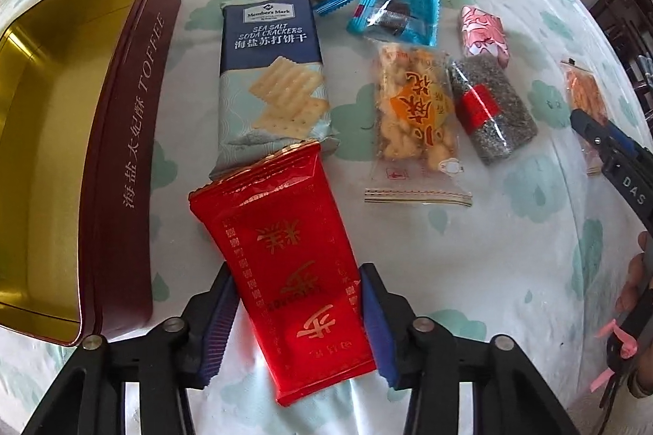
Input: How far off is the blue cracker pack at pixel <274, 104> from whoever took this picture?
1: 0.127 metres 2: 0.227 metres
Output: 1
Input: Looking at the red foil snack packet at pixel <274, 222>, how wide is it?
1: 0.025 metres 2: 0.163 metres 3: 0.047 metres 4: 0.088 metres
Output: 3
